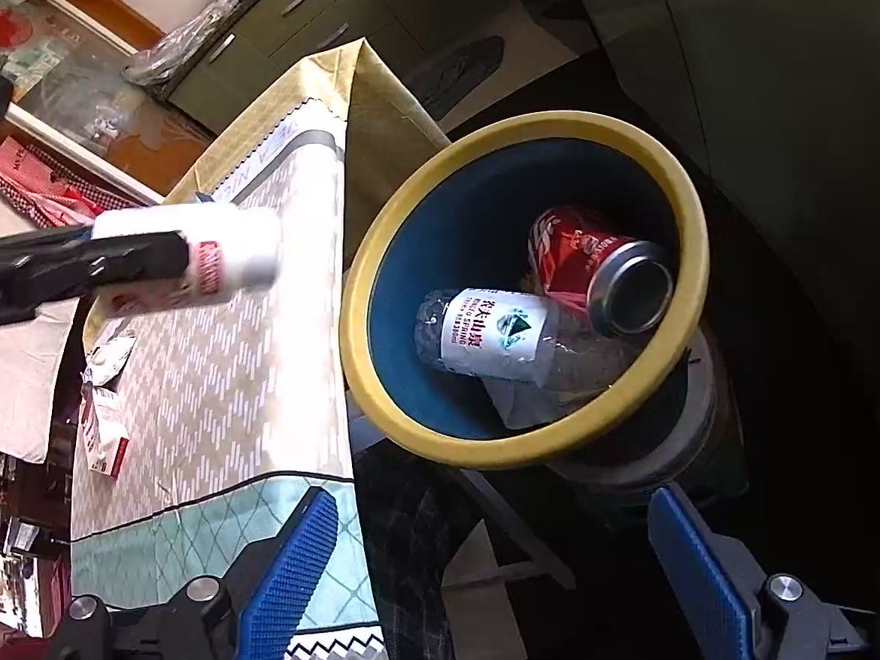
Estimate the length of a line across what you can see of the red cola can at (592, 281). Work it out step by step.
Actual span: about 4.9 cm
Edge pixels: (578, 312), (615, 235)
Span in the image = sqrt((615 - 578)^2 + (312 - 235)^2) = 85 px
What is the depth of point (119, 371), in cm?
42.0
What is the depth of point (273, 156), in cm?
35.8
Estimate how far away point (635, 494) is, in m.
0.473
